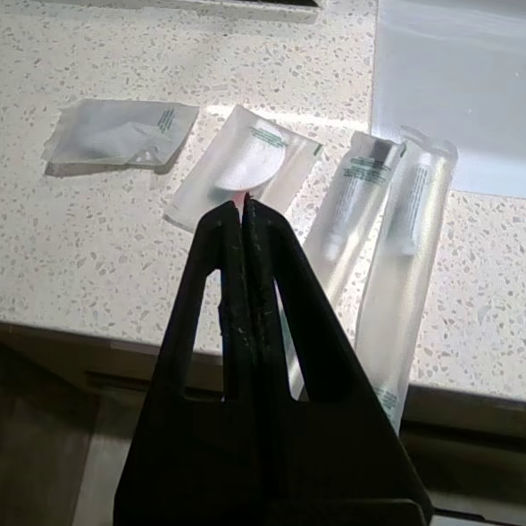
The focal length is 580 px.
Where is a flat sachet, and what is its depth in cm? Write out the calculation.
Pixel: (121, 133)
Edges: (50, 138), (190, 128)
Apparent size = sqrt((190 - 50)^2 + (138 - 128)^2) = 140 px
Actual size ≈ 9.4 cm
Depth = focal length * actual size / apparent size = 580 * 9.4 / 140 = 38.9 cm
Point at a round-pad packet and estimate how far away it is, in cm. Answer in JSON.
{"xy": [247, 168], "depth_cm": 37.4}
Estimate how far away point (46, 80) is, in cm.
41.8
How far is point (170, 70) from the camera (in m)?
0.417
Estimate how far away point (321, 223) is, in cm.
36.1
